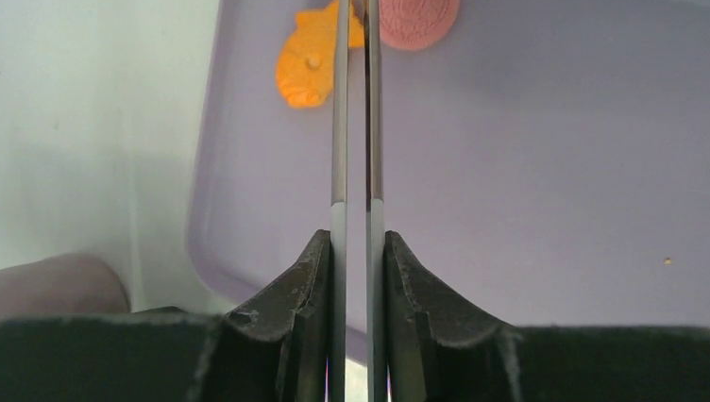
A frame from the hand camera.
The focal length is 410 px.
Relative to the camera, is pixel (691, 241) nearer than pixel (128, 240)? True or false? Answer: true
Distance of pixel (605, 194) from the lens? Answer: 180 millimeters
Tell me the distance from the viewpoint to pixel (458, 29). Answer: 189 millimeters
Guess how far pixel (477, 80) is from the lens. Answer: 190 millimeters
